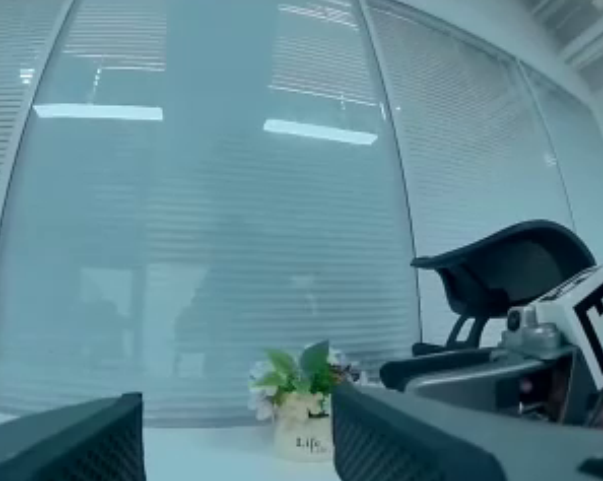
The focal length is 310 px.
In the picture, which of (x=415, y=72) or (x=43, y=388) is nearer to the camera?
(x=43, y=388)

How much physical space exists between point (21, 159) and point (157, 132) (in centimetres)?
36.1

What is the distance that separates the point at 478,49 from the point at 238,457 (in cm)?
192.9

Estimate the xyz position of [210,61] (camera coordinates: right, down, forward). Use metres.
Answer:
(-0.248, -0.524, 0.781)

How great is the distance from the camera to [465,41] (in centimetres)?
135.2

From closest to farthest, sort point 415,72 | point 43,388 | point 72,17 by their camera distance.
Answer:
1. point 43,388
2. point 72,17
3. point 415,72

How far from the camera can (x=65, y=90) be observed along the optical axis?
616mm

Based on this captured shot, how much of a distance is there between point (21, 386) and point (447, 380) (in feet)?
2.54

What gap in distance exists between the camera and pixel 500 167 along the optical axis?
3.779ft

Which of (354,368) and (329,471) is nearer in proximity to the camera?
(329,471)

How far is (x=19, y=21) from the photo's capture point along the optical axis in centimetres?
59.3

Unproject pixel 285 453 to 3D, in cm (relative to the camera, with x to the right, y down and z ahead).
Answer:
(-1.4, 36.4, 46.7)

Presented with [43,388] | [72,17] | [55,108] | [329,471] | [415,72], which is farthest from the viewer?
[415,72]

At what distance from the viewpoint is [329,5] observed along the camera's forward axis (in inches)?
40.15

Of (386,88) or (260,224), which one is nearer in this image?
(260,224)

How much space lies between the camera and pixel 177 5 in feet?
2.60

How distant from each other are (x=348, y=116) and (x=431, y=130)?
337mm

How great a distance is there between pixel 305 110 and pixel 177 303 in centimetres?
63.1

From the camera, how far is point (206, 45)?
0.79 metres

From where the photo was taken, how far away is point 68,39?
0.64m

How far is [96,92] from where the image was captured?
2.118 feet

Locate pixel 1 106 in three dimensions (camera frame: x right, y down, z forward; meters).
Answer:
(-0.793, -0.372, 0.536)

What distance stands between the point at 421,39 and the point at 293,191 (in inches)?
39.84
